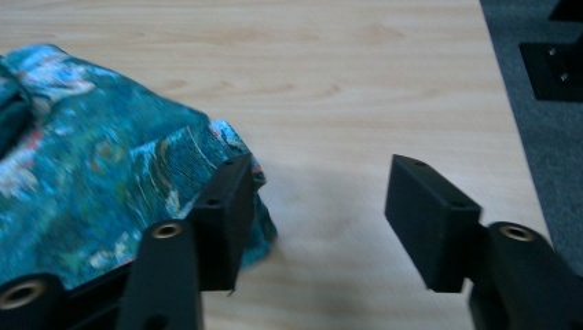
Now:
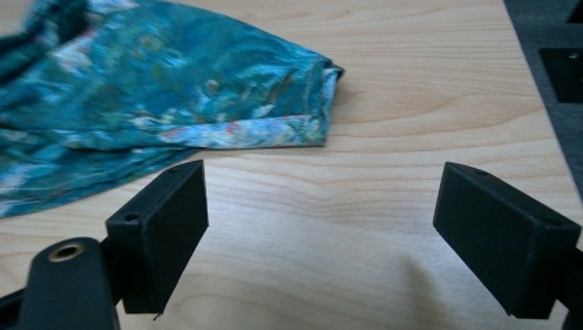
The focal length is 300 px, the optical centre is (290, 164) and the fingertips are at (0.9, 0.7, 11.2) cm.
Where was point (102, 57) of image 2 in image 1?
[50, 172]
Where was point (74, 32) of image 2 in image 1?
[11, 142]
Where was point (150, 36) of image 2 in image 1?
[109, 142]
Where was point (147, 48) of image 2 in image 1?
[107, 159]
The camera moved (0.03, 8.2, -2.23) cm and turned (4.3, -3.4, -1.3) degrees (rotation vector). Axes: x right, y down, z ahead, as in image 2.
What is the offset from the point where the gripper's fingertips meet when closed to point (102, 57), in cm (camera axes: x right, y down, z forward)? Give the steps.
In image 1: (50, 172)
Lens distortion: small
With the camera's turn undone = (50, 172) rotated by (-4.3, 3.4, 1.3) degrees = (77, 189)
Shift in y = 189 − 57 = 132 px
Pixels from centre = 189 − 164 = 25 px
Depth = (focal length × move down − pixels from centre × move ahead) / shift = (300 × 8.2 − 25 × (-2.23)) / 132 = (2460 − (-55.75)) / 132 = 2515.75 / 132 = 19.1 cm
Right of the camera ≈ -12.1 cm
Down from the camera ≈ -6.9 cm
Offset = (right, down, depth) − fingertips = (-12.1, -6.9, 19.1) − (0.9, 0.7, 11.2) = (-13.0, -7.6, 7.9) cm
Would closing now pinch that exact spot? no
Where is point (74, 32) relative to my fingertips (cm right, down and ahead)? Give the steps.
In image 1: (11, 142)
Lens distortion: small
With the camera's turn undone = (11, 142) rotated by (-4.3, 3.4, 1.3) degrees = (44, 159)
Shift in y = 159 − 32 = 127 px
Pixels from centre = 159 − 164 = -5 px
Depth = (focal length × move down − pixels from centre × move ahead) / shift = (300 × 8.2 − (-5) × (-2.23)) / 127 = (2460 − 11.15) / 127 = 2448.85 / 127 = 19.3 cm
Right of the camera ≈ -14.1 cm
Down from the camera ≈ -8.6 cm
Offset = (right, down, depth) − fingertips = (-14.1, -8.6, 19.3) − (0.9, 0.7, 11.2) = (-15.0, -9.3, 8.1) cm
Would closing now pinch that exact spot? no
